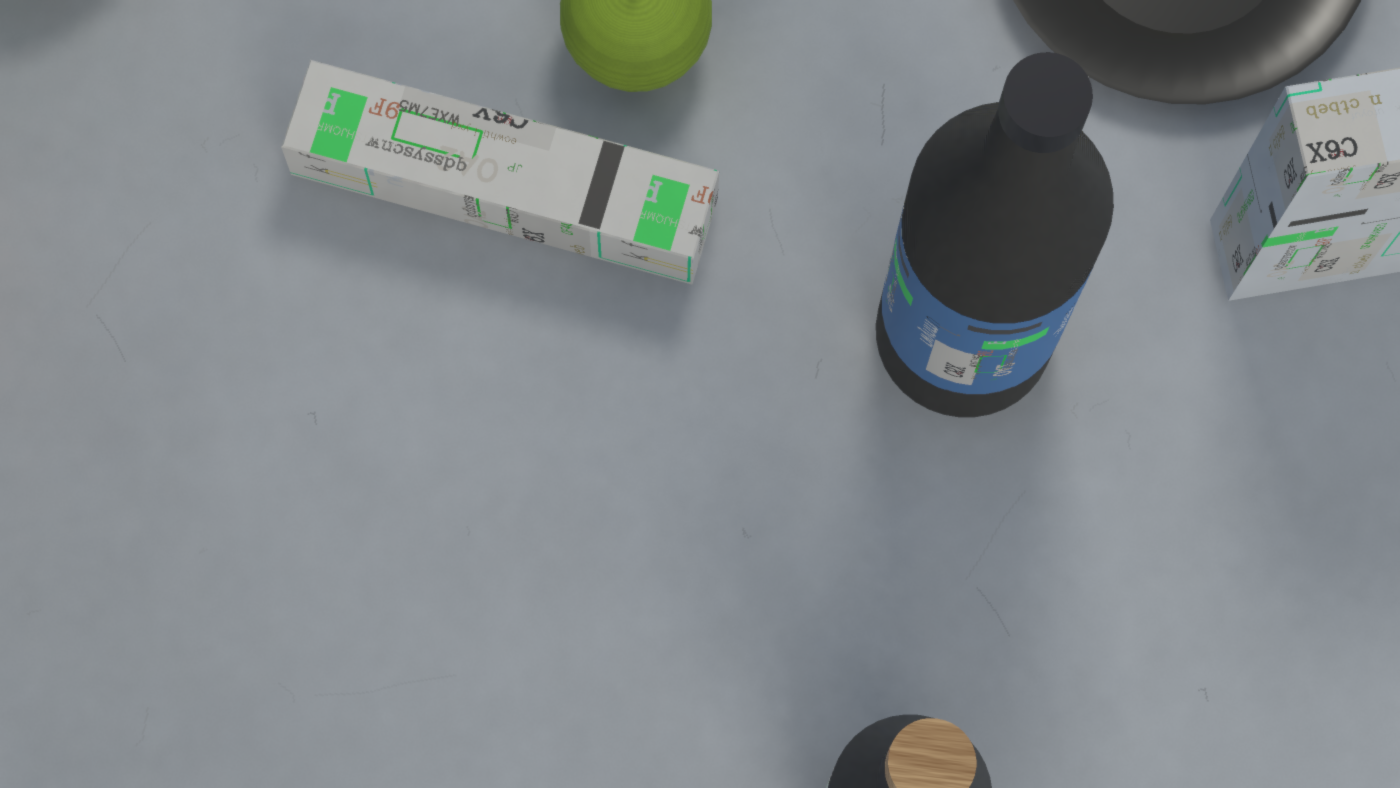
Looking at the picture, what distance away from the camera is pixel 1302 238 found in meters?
1.28

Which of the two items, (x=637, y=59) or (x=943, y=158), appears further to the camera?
(x=637, y=59)

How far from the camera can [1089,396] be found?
1346mm

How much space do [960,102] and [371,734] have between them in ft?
1.22

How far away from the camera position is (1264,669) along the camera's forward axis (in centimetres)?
131.9

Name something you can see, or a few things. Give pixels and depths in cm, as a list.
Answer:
- bottle [995,243]: 114.1 cm

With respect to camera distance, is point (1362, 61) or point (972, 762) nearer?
point (972, 762)

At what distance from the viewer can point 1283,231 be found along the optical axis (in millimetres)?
1261

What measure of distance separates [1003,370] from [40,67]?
1.449 ft

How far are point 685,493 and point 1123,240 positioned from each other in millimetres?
219

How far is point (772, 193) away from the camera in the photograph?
1.37 metres

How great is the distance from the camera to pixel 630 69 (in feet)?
4.38

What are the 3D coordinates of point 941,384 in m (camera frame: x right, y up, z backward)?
(0.099, 0.004, -1.299)

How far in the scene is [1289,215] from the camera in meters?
1.24

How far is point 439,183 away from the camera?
4.347 ft

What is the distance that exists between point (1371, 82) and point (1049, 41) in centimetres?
20.1

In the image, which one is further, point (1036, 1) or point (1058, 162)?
point (1036, 1)

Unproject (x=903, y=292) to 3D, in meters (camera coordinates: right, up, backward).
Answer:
(0.079, 0.040, -1.238)
